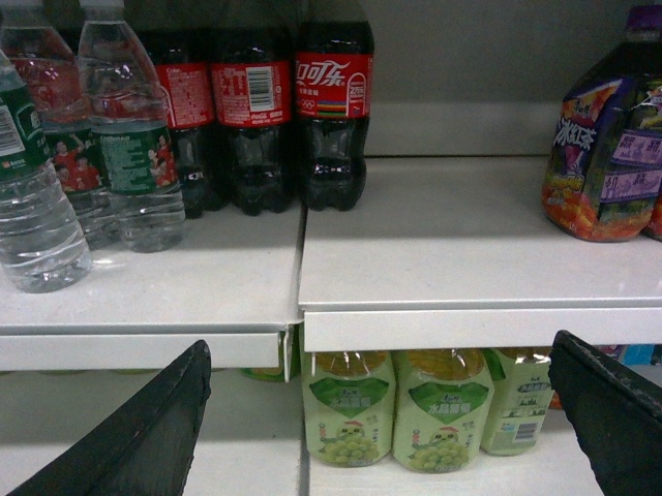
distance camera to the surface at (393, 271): 35.3 centimeters
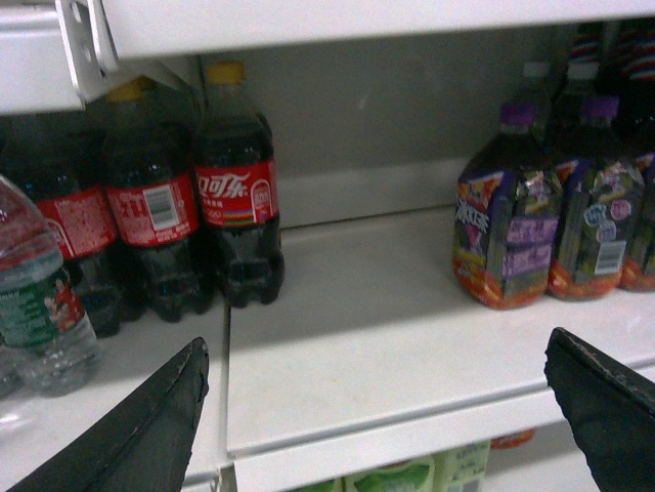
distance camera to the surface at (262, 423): 31.2 centimeters
